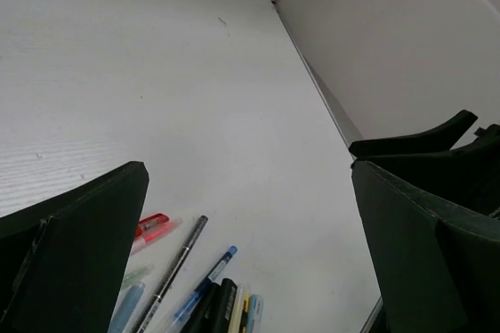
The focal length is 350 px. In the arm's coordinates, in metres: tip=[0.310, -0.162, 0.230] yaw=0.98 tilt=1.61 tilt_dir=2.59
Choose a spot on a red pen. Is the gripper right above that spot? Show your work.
Red pen: at (146, 224)
Going straight down, the gripper lands at: (53, 288)
Gap right in the picture ≈ 0.061 m
Gap up in the picture ≈ 0.075 m
Picture right, in the arm's axes = (cos(yaw), sin(yaw)) = (cos(0.98), sin(0.98)) = (0.557, 0.830)
Picture up, in the arm's axes = (-sin(yaw), cos(yaw)) = (-0.830, 0.557)
Move = gap right * picture right + gap up * picture up = 0.061 * (0.557, 0.830) + 0.075 * (-0.830, 0.557) = (-0.028, 0.092) m
Goal = tip + move = (0.310, -0.162) + (-0.028, 0.092) = (0.282, -0.070) m
Distance to move = sqrt((-0.028)^2 + 0.092^2) = 0.096 m
Lined up (within 0.02 m)? 0.096 >= 0.02, so no
